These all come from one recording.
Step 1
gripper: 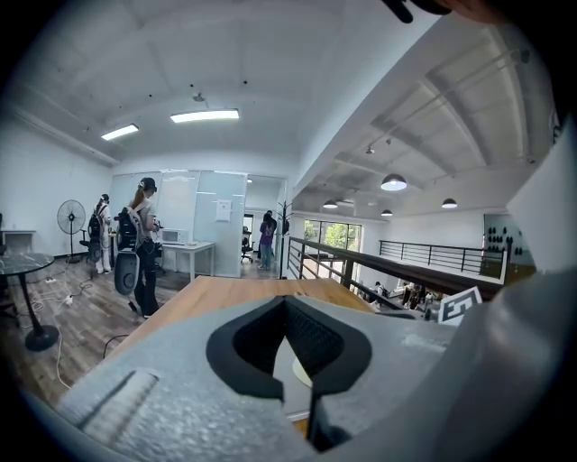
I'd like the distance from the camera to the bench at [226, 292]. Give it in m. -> 0.70 m.
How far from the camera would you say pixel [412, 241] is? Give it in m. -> 4.71 m.
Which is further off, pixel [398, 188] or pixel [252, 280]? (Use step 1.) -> Pixel [398, 188].
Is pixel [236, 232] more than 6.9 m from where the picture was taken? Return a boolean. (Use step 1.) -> False
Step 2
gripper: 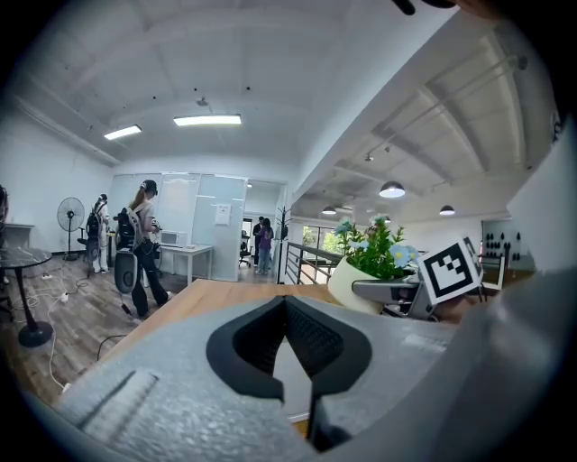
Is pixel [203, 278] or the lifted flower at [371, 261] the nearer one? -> The lifted flower at [371, 261].
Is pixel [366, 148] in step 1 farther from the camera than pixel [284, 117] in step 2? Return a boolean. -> True
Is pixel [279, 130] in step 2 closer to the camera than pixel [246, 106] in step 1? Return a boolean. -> False
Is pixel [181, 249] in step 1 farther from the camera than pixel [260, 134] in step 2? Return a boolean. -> False
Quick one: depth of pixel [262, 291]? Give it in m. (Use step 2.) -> 0.82 m.
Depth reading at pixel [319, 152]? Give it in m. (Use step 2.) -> 1.74 m.
